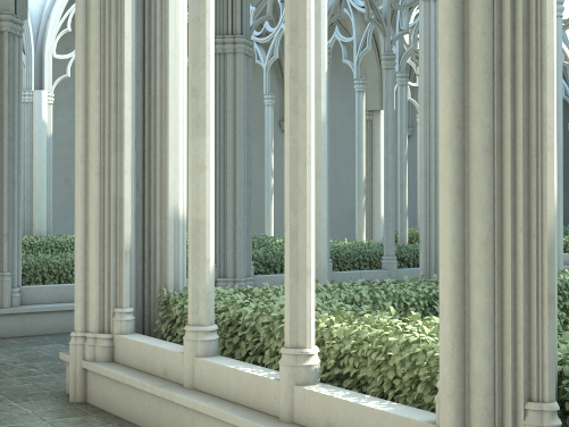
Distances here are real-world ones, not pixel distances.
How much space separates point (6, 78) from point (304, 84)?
290 inches

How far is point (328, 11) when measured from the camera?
15.6m

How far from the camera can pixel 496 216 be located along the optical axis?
4603 mm

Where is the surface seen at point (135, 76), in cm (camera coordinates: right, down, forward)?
(-128, -118, 862)

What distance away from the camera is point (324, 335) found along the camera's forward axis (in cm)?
656

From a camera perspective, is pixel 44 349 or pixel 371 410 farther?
pixel 44 349

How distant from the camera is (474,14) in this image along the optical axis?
4.61 meters

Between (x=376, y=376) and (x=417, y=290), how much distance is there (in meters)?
3.45

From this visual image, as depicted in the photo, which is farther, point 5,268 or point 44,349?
point 5,268

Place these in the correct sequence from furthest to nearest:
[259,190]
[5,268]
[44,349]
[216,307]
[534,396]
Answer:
[259,190], [5,268], [44,349], [216,307], [534,396]

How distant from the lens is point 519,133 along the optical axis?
4568 mm

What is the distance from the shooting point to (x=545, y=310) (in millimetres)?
4548

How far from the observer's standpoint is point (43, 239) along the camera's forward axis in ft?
68.1

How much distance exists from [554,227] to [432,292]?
187 inches

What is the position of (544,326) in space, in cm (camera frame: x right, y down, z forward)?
(116, 50, 455)

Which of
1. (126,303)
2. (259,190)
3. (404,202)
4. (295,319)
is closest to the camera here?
(295,319)

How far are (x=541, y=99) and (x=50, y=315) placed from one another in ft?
30.9

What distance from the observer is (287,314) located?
20.3 feet

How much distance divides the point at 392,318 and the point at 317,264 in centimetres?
281

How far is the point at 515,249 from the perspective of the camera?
4.60 meters

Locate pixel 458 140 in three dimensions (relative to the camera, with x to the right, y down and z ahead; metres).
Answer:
(0.80, -0.34, 4.63)

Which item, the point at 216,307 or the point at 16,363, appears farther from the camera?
the point at 16,363

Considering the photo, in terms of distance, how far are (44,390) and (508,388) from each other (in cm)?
550
